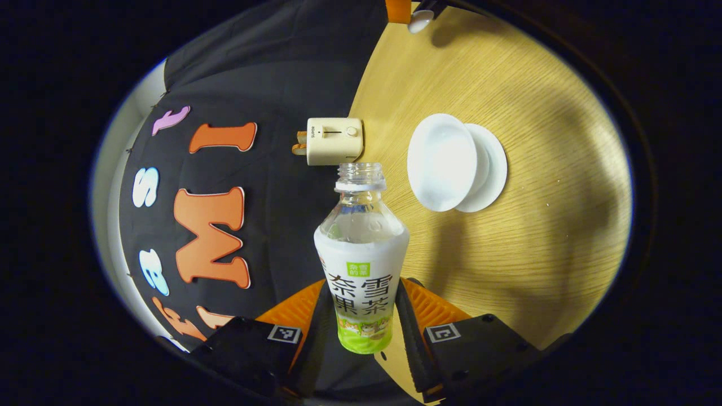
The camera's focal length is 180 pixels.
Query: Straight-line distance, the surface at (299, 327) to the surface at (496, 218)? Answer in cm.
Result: about 18.2 centimetres
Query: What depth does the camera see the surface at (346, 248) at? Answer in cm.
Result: about 8.9 centimetres
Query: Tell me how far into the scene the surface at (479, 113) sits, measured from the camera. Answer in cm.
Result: about 13.7 centimetres
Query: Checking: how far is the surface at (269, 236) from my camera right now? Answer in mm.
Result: about 546 millimetres
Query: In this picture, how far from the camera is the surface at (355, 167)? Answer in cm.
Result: about 9.7 centimetres
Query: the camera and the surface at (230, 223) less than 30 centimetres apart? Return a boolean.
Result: false
